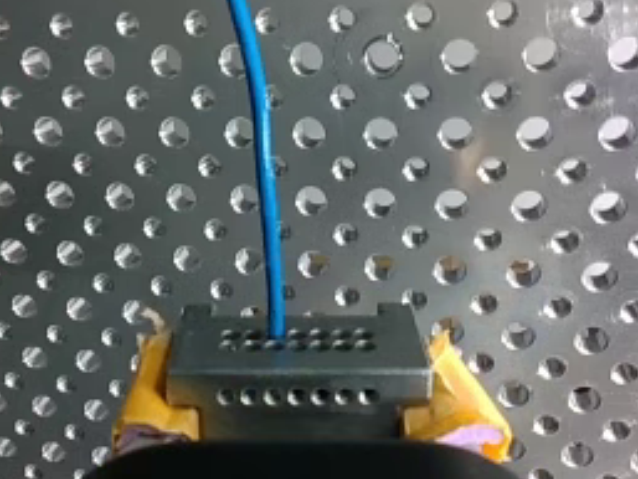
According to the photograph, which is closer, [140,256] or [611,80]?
[611,80]

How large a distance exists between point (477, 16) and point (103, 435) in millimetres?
188

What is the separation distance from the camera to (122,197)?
22.9 centimetres

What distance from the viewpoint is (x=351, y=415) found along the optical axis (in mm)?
115

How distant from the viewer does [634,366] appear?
22.0cm

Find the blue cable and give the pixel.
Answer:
(269, 147)

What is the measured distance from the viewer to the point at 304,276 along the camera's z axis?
0.227 meters

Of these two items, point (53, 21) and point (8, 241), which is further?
point (8, 241)

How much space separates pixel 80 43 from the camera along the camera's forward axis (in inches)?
8.34

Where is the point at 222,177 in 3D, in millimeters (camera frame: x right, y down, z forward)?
(-29, -18, 220)

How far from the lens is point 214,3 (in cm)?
20.1

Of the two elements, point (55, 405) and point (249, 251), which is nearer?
point (249, 251)

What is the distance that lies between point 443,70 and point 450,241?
1.90 inches

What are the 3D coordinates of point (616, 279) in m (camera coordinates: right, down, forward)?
(0.082, 0.011, 0.211)

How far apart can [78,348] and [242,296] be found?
0.210ft

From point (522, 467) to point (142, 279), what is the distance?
0.135 metres

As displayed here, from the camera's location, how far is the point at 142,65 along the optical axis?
211mm

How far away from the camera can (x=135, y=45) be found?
0.687ft

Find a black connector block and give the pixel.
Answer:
(294, 361)
